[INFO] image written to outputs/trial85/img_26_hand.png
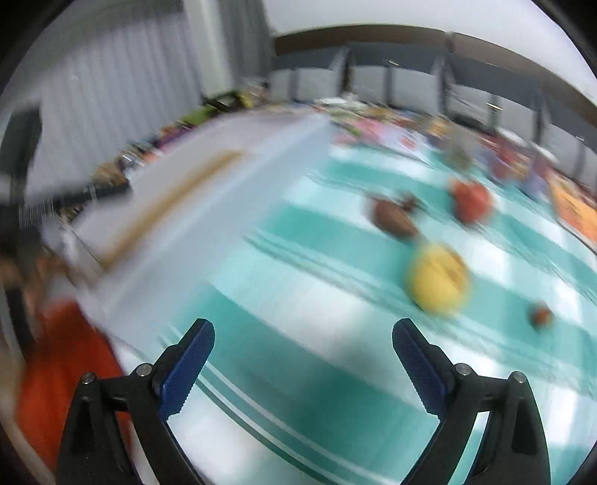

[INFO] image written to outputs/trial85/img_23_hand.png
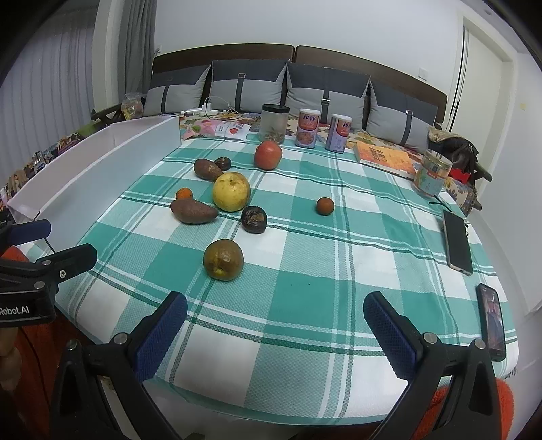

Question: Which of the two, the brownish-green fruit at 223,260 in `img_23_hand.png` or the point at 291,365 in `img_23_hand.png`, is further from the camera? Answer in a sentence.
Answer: The brownish-green fruit at 223,260 in `img_23_hand.png` is deeper.

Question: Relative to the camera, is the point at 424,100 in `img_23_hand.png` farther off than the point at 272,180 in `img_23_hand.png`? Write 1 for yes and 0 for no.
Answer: 1

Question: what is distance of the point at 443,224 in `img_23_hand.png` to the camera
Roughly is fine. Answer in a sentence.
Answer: It's 382 millimetres away.

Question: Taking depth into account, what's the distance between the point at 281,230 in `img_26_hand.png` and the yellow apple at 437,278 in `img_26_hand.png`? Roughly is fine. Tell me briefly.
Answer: Approximately 211 millimetres.

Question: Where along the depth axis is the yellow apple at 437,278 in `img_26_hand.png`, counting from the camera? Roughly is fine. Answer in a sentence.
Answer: The yellow apple at 437,278 in `img_26_hand.png` sits about 184 millimetres away.

